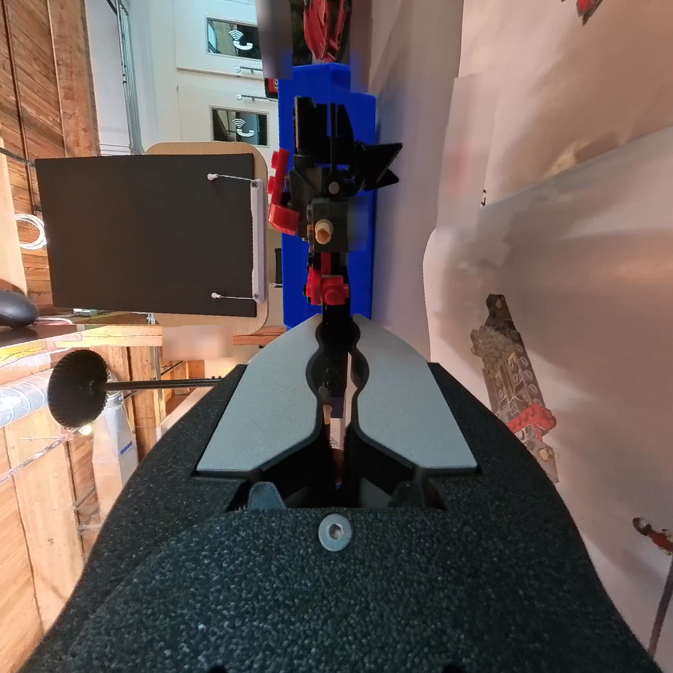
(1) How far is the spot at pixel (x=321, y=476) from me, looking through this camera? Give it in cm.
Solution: 9.0 centimetres
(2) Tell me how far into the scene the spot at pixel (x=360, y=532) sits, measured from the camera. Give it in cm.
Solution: 5.0 centimetres
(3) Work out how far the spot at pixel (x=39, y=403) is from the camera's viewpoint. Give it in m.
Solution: 2.092 metres
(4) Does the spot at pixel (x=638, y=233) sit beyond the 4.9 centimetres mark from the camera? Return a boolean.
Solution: true
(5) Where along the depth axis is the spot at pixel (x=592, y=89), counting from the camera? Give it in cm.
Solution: 8.5 centimetres
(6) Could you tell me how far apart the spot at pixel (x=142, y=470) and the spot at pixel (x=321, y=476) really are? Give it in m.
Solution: 0.049 metres
